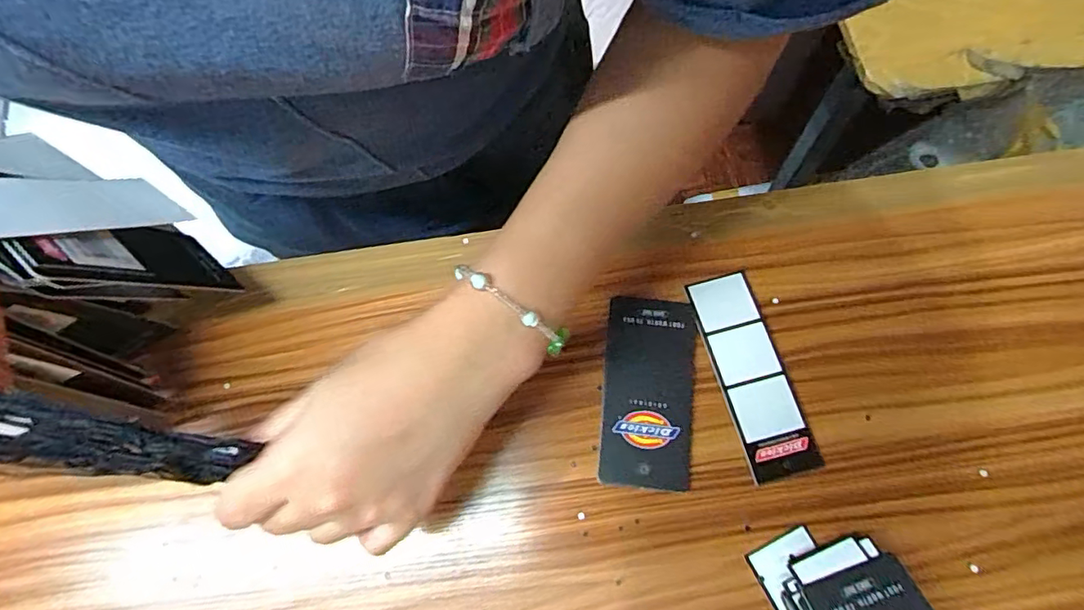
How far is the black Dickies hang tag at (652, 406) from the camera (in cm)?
31.5
